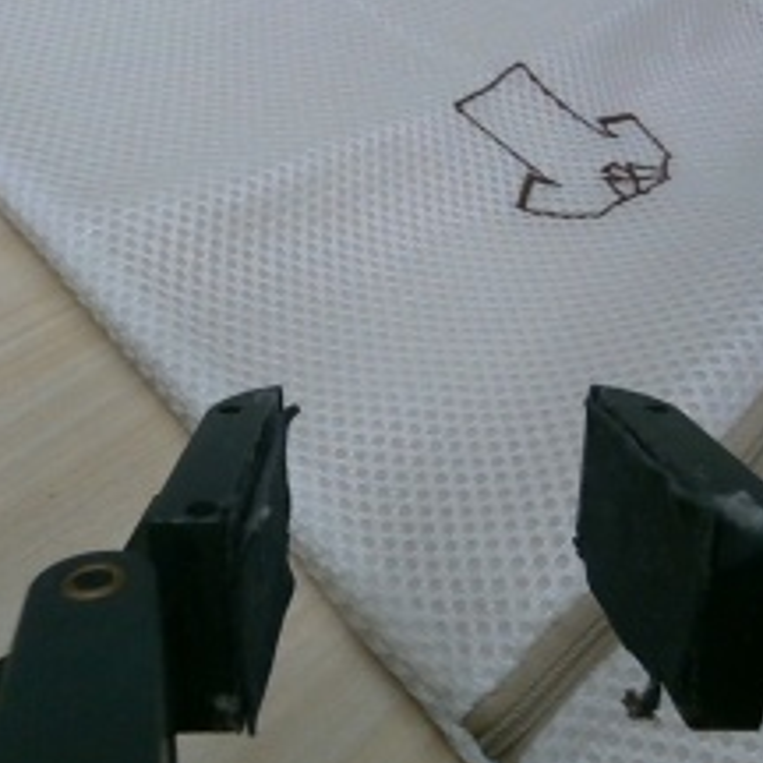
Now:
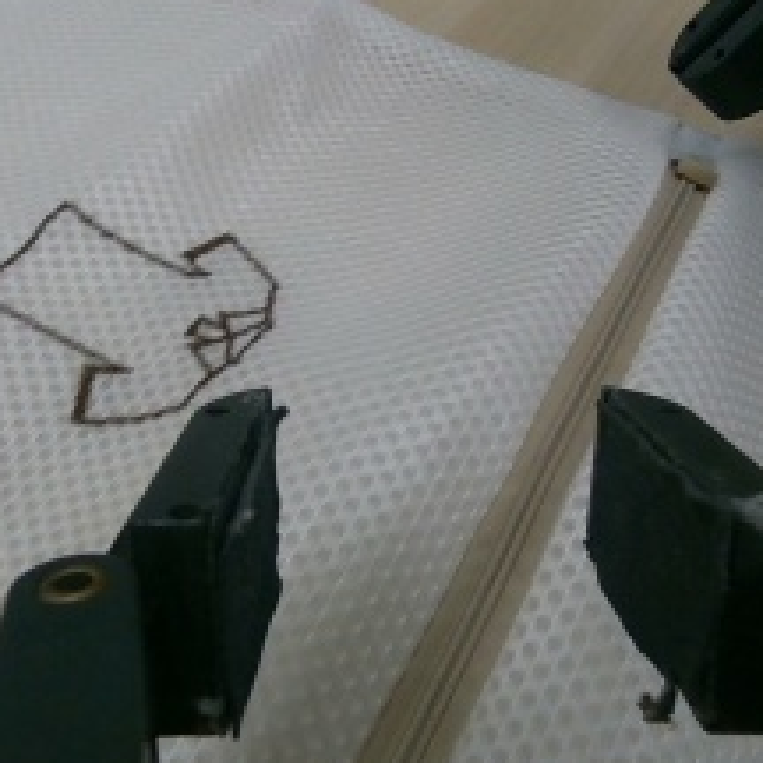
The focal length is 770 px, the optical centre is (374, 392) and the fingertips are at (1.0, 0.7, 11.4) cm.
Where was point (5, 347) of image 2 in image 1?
[476, 148]
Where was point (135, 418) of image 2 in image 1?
[563, 215]
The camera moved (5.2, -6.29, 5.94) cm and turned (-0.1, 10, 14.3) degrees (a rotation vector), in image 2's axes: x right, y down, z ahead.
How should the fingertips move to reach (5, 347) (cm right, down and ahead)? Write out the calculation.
In image 1: (476, 148)
Lens distortion: small
With the camera's turn undone = (476, 148) rotated by (0.1, -10, -14.3) degrees = (279, 146)
Shift in x = 279 - 5 = 274 px
Pixels from centre = 279 - 374 = -95 px
Depth = (focal length * move right - pixels from centre * move ahead) / shift = (770 * 5.2 - (-95) * 5.94) / 274 = (4004 - (-564.3)) / 274 = 4568.3 / 274 = 16.7 cm
Right of the camera = (x - centre x) * depth / focal length = (5 - 374) * 16.7 / 770 = -8.0 cm
Down from the camera = (y - centre y) * depth / focal length = (347 - 392) * 16.7 / 770 = -1.0 cm
From the fingertips = (right, down, depth) - fingertips = (-8.0, -1.0, 16.7) - (1.0, 0.7, 11.4) = (-9.0, -1.7, 5.3) cm
Between the fingers? no
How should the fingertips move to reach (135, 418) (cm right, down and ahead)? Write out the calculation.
In image 1: (563, 215)
Lens distortion: small
With the camera's turn undone = (563, 215) rotated by (0.1, -10, -14.3) degrees = (378, 194)
Shift in x = 378 - 135 = 243 px
Pixels from centre = 378 - 374 = 4 px
Depth = (focal length * move right - pixels from centre * move ahead) / shift = (770 * 5.2 - 4 * 5.94) / 243 = (4004 - 23.76) / 243 = 3980.24 / 243 = 16.4 cm
Right of the camera = (x - centre x) * depth / focal length = (135 - 374) * 16.4 / 770 = -5.1 cm
Down from the camera = (y - centre y) * depth / focal length = (418 - 392) * 16.4 / 770 = 0.6 cm
From the fingertips = (right, down, depth) - fingertips = (-5.1, 0.6, 16.4) - (1.0, 0.7, 11.4) = (-6.1, -0.1, 5.0) cm
Between the fingers? no
